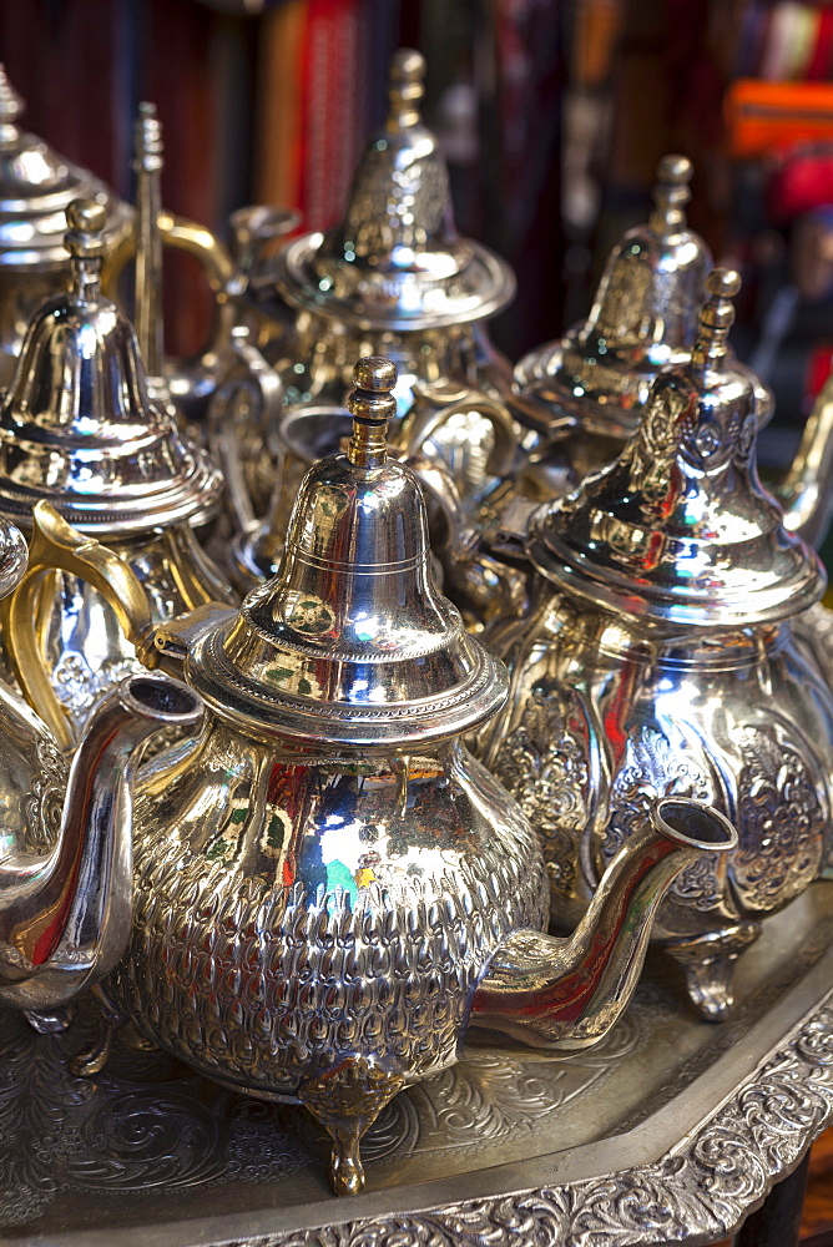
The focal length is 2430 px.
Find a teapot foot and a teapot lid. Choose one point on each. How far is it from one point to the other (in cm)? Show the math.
Teapot foot: at (349, 1112), depth ≈ 68.1 cm
Teapot lid: at (352, 614), depth ≈ 66.3 cm
Difference in the image plane ≈ 14.0 cm
Depth difference = 68.1 − 66.3 = 1.8 cm
Straight-line distance = √(difference in the image plane² + depth difference²) = √(14.0² + 1.8²) = 14.1 cm
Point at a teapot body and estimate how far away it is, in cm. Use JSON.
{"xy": [318, 908], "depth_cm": 66.1}
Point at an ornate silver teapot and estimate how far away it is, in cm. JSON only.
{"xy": [354, 826], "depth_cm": 66.9}
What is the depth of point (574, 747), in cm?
75.6
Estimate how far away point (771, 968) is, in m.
0.810
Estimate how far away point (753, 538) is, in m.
0.749
